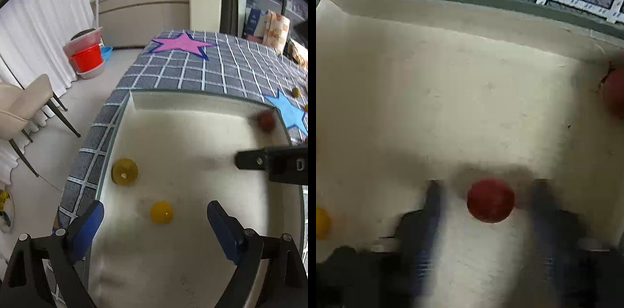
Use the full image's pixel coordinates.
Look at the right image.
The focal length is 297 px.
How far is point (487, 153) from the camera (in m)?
0.140
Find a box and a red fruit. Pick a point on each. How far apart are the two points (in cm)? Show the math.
Box: at (494, 12), depth ≈ 12.8 cm
Red fruit: at (491, 201), depth ≈ 11.8 cm
Difference across the image ≈ 8.2 cm
Depth difference = 12.8 − 11.8 = 1.0 cm
Total distance = √(difference across the image² + depth difference²) = √(8.2² + 1.0²) = 8.3 cm
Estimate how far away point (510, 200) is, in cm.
12.1
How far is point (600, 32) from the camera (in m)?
0.107
